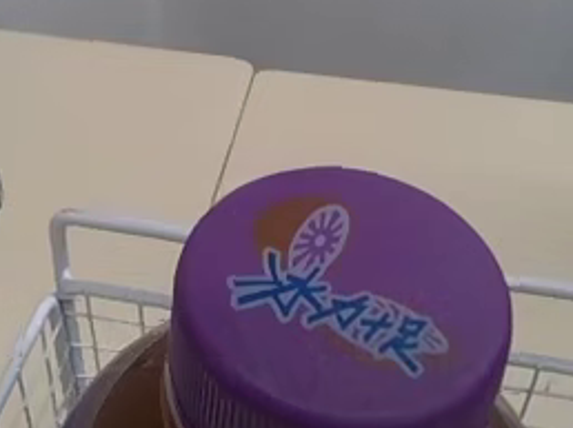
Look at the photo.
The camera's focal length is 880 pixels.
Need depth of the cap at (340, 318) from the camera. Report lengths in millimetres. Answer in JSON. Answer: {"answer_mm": 70}
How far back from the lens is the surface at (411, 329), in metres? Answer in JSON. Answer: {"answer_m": 0.071}
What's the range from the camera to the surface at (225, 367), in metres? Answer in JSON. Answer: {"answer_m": 0.067}
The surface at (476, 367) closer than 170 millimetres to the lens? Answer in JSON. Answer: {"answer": true}
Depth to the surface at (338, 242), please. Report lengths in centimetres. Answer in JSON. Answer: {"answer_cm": 7.5}
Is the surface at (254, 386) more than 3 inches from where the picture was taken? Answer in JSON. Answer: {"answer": false}
